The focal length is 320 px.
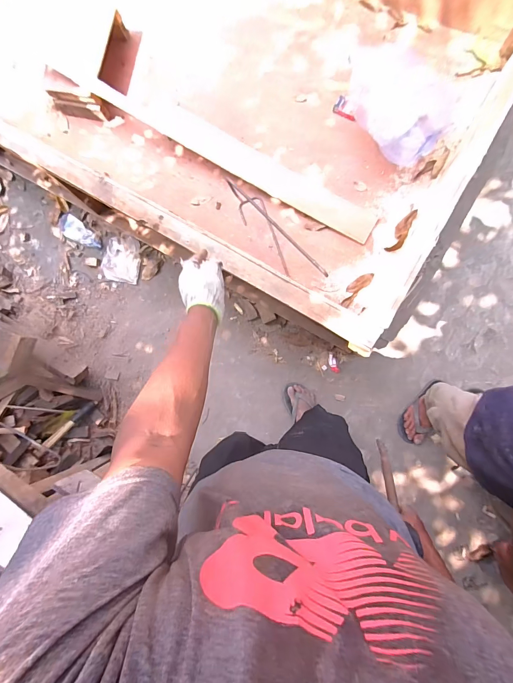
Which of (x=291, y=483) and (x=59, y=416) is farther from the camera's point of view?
(x=59, y=416)

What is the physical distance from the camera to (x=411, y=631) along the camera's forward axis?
0.644 ft

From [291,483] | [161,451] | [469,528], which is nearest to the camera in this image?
[161,451]

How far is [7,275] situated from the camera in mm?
1467

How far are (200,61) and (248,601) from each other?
69.06 inches

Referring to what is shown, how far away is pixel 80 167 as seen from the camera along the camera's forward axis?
968mm

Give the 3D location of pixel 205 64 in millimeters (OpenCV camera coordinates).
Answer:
(-210, -1140, 1318)

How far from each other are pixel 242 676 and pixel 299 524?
0.16 m

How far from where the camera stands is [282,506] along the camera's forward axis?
0.34 m

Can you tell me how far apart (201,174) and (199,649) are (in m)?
1.47

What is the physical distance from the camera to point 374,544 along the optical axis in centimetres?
28.2

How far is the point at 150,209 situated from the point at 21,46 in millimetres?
1232

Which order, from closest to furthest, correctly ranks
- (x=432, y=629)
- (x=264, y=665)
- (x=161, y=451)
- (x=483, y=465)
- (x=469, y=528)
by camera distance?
(x=264, y=665) → (x=432, y=629) → (x=161, y=451) → (x=483, y=465) → (x=469, y=528)

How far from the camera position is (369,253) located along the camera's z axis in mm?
1239

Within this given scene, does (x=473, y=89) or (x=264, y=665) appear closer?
(x=264, y=665)

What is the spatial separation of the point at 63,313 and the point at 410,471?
1.59m

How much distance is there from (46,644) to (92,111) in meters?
1.70

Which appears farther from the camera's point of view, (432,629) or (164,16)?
(164,16)

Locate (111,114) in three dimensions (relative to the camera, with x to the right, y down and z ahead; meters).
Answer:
(-0.616, -0.966, 1.363)

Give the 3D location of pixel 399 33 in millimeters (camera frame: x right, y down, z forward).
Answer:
(553, -1194, 1242)

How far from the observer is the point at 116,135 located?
1385 mm

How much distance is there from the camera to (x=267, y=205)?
129.8 centimetres

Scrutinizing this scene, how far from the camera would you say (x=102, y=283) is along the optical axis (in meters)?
1.46
